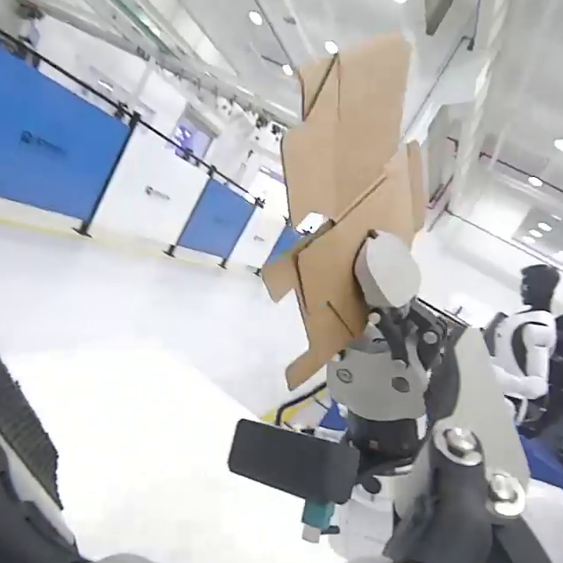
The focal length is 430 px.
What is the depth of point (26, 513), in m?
0.072
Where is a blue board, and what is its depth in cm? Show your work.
Position in the image: (19, 139)
Edge pixels: (7, 198), (56, 82)
Apparent size = sqrt((56 - 7)^2 + (198 - 82)^2) = 126 px
Real size: about 87.3 cm
Distance from the camera = focal length * real size / apparent size = 430 * 87.3 / 126 = 297.9 cm
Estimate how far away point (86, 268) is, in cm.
299.8
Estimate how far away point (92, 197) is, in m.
3.529
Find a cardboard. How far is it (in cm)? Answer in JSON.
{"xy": [347, 139], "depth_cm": 20.0}
